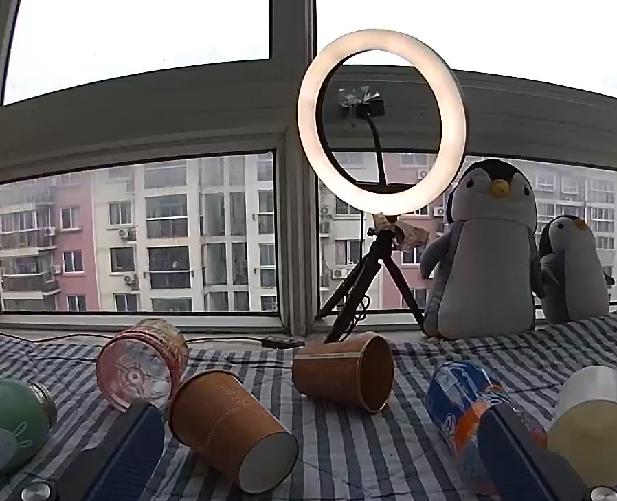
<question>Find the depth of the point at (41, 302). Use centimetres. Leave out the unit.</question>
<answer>76.2</answer>
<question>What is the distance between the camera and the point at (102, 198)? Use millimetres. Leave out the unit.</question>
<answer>737</answer>
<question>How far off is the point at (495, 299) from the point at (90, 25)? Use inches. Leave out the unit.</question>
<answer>34.7</answer>
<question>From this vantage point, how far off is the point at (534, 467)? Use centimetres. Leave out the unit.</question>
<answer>7.4</answer>
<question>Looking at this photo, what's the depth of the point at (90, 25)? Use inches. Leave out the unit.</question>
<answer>26.5</answer>
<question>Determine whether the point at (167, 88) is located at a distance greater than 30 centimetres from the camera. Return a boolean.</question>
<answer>True</answer>
